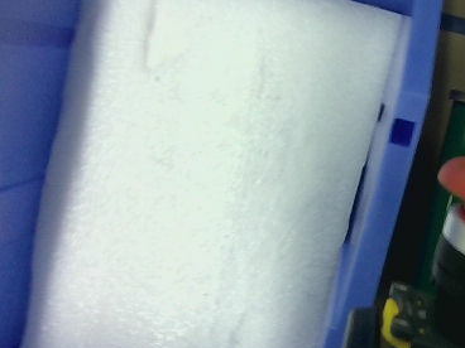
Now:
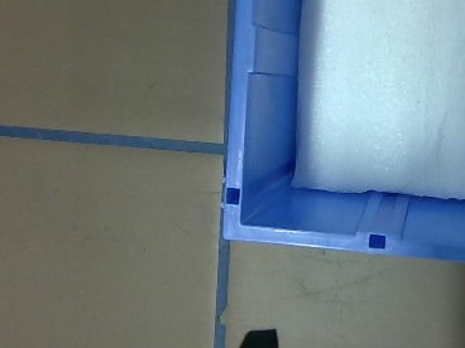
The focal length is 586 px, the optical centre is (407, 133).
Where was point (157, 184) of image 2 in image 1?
out of view
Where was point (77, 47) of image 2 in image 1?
out of view
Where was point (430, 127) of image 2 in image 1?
[219, 331]
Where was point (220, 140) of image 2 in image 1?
out of view
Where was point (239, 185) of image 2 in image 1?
out of view
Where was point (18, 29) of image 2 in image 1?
out of view
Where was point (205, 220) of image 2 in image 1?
out of view
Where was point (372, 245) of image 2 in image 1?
out of view
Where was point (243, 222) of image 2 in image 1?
out of view
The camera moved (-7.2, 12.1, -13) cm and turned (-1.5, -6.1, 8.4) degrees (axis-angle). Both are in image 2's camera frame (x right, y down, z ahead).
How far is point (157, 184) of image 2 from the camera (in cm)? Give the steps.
Match in image 1: out of view, so can't triangulate
Depth by eye ≈ 52.1 cm
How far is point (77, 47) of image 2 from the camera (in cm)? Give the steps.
Match in image 1: out of view, so can't triangulate
Depth by eye ≈ 51.2 cm
